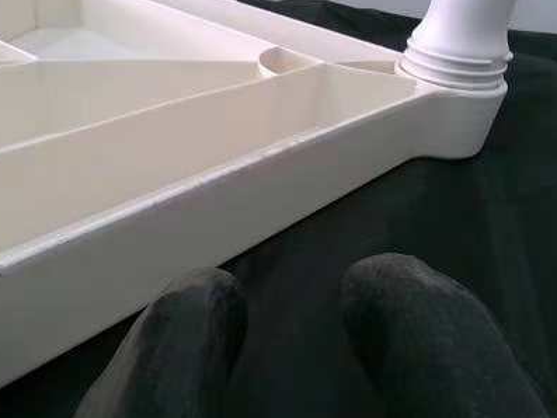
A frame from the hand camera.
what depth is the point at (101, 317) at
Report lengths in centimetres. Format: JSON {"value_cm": 12.7}
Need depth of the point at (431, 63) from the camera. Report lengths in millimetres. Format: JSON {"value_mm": 229}
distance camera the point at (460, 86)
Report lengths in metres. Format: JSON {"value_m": 0.226}
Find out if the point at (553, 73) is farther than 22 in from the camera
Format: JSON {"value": false}
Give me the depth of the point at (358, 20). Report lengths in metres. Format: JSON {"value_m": 0.421}
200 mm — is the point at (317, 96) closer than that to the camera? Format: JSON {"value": false}
